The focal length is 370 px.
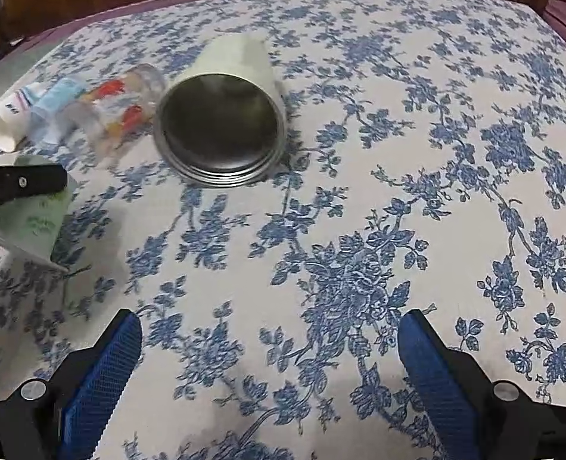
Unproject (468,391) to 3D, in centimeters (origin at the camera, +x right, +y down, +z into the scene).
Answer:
(4.6, 4.0, 7.6)

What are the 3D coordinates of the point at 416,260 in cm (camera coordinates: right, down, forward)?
(8.0, 1.8, 21.1)

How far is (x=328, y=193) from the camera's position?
0.827 feet

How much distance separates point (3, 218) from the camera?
0.596ft

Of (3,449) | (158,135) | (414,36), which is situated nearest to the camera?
(3,449)

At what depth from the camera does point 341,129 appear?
11.60 inches

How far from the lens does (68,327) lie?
21.1 cm

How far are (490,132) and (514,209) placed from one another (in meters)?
0.087

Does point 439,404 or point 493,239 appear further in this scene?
point 493,239

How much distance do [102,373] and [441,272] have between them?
0.608 feet

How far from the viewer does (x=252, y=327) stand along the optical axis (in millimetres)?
200

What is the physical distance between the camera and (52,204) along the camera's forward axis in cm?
20.1

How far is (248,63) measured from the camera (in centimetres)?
23.3

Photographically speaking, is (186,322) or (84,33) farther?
(84,33)

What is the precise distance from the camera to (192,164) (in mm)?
265

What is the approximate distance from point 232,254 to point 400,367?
124mm

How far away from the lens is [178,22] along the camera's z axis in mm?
549

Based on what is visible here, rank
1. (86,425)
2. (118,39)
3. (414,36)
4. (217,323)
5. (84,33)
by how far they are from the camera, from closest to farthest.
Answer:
1. (86,425)
2. (217,323)
3. (414,36)
4. (118,39)
5. (84,33)

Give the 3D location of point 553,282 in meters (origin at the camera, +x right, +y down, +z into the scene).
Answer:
(0.170, 0.034, 0.183)

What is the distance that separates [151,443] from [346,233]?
17.0 cm

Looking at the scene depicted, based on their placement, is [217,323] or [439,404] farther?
[217,323]

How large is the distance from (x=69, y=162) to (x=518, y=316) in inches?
15.99
